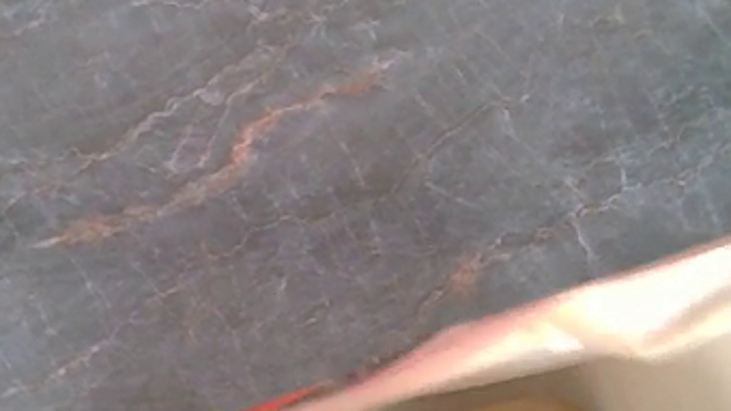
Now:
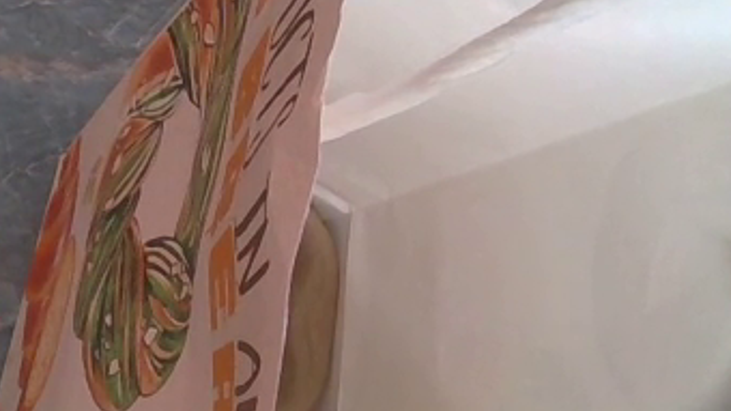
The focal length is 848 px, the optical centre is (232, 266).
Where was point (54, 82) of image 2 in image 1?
[133, 228]
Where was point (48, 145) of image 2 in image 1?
[143, 289]
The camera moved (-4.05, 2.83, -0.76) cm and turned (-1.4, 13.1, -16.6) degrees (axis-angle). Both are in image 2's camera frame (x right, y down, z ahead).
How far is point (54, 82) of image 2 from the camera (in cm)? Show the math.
Same point in image 1: (133, 228)
Lens distortion: small
With the camera's turn undone = (133, 228) rotated by (1.4, -13.1, 16.6) degrees = (-51, 148)
Shift in x = -51 - 54 = -105 px
Pixels from centre = -51 - 232 = -283 px
Depth = (focal length × move right - pixels from centre × move ahead) / shift = (848 × (-4.05) - (-283) × (-0.76)) / (-105) = (-3434.4 - 215.08) / (-105) = -3649.48 / (-105) = 34.8 cm
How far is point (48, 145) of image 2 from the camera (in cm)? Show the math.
Same point in image 1: (143, 289)
Lens distortion: small
With the camera's turn undone = (143, 289) rotated by (1.4, -13.1, 16.6) degrees = (-59, 212)
Shift in x = -59 - 48 = -107 px
Pixels from centre = -59 - 232 = -291 px
Depth = (focal length × move right - pixels from centre × move ahead) / shift = (848 × (-4.05) - (-291) × (-0.76)) / (-107) = (-3434.4 - 221.16) / (-107) = -3655.56 / (-107) = 34.2 cm
